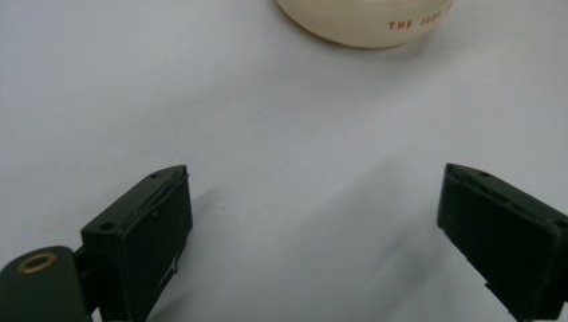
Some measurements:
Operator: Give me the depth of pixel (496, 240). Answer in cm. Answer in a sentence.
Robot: Measured from the camera, pixel (496, 240) is 6.9 centimeters away.
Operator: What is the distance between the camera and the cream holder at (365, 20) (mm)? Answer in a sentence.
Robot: The depth of the cream holder at (365, 20) is 135 millimeters.
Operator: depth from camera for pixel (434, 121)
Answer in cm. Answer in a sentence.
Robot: Pixel (434, 121) lies at roughly 14.0 centimeters from the camera.
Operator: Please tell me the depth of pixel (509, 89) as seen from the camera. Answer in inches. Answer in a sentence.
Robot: The estimated depth of pixel (509, 89) from the camera is 6.1 inches.
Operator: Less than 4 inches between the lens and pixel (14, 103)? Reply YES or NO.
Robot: NO
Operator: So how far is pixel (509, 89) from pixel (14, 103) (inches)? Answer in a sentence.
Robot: Going straight from pixel (509, 89) to pixel (14, 103) covers 9.5 inches.
